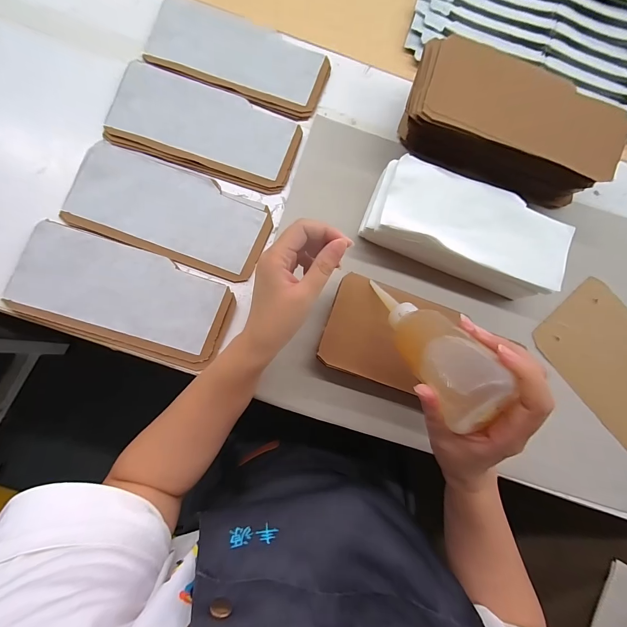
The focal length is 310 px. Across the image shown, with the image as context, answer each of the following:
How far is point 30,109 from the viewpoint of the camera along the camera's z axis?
1.273ft

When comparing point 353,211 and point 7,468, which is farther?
point 7,468

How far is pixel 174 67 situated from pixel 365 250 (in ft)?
1.09

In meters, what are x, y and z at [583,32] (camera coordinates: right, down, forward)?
(0.382, -0.397, 0.439)

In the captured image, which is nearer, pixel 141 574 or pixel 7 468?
pixel 141 574

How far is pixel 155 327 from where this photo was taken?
34.8 cm

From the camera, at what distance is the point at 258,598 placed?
21.3 centimetres

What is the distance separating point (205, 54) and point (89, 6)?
16.4 cm

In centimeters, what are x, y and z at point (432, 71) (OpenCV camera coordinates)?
(13.0, -26.4, 34.1)

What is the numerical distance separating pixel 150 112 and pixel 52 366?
916 mm

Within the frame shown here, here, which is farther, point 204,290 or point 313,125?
point 313,125

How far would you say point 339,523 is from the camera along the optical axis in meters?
0.30

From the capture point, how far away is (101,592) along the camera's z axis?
203 millimetres

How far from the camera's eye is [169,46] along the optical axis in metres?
0.40

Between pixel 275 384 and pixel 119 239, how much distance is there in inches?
9.56

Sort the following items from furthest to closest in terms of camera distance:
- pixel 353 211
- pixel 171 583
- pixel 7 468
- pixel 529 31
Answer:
pixel 7 468 > pixel 529 31 > pixel 353 211 > pixel 171 583

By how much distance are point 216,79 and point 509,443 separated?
1.660ft

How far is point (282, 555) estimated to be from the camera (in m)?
0.24

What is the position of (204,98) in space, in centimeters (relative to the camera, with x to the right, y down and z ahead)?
(-13.6, -26.8, 39.3)

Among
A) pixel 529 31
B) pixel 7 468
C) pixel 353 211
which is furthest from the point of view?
pixel 7 468

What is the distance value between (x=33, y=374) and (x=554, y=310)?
4.071 ft

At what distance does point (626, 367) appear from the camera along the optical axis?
39.5cm

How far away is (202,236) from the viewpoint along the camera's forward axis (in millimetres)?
375
